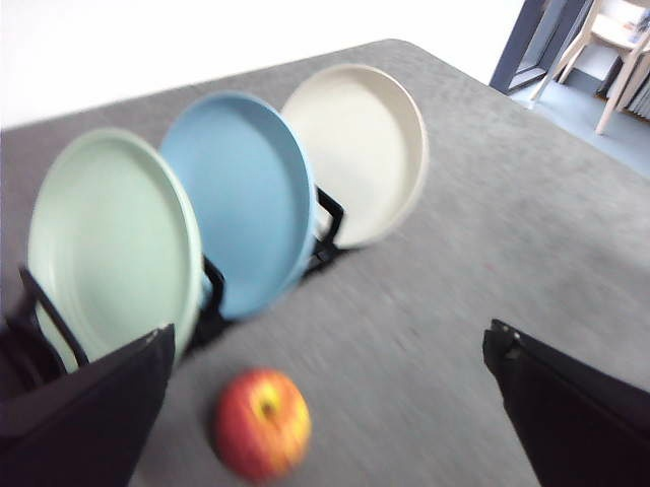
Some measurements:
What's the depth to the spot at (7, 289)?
451 mm.
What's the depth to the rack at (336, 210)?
501 mm.
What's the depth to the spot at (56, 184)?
402 mm.
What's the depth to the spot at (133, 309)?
378 mm.
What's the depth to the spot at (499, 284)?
573 mm.
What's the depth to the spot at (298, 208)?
403 mm.
